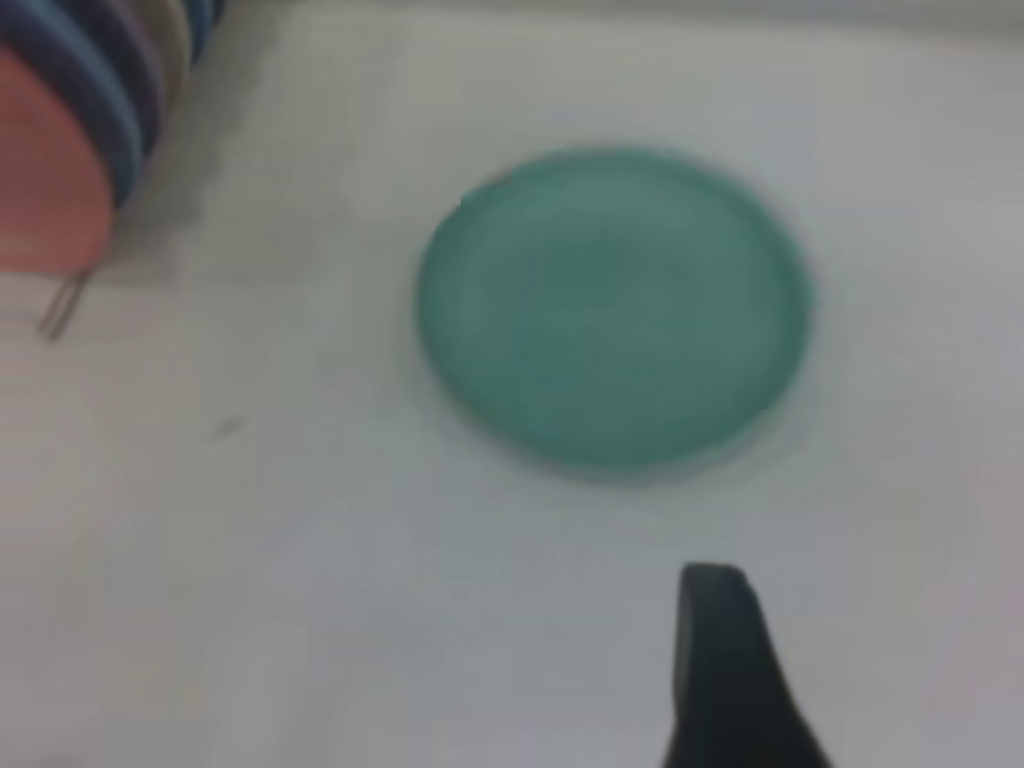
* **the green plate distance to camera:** 21 inches.
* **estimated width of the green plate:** 8 inches.
